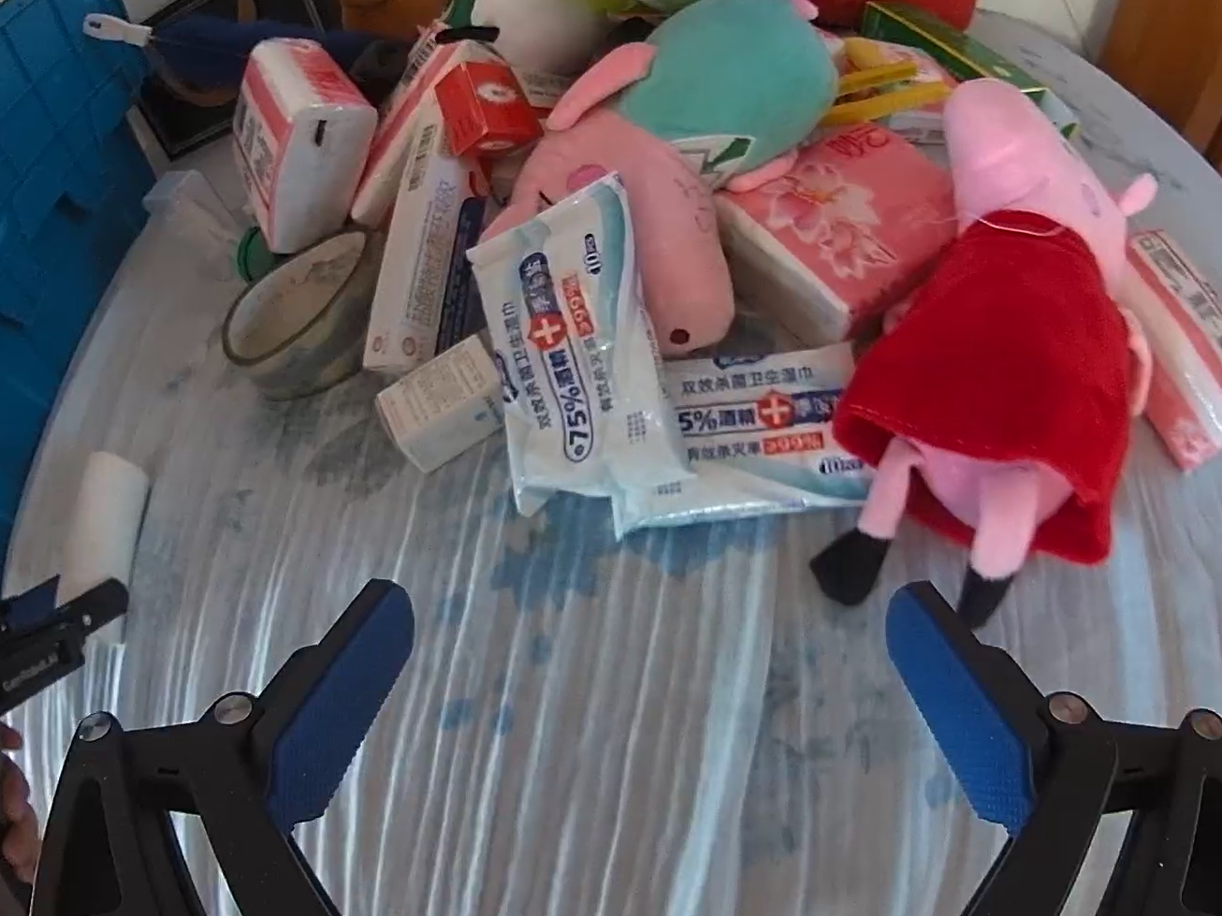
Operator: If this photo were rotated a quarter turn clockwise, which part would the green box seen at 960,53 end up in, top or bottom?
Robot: Bottom.
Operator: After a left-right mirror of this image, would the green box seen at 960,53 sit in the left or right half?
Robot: Left.
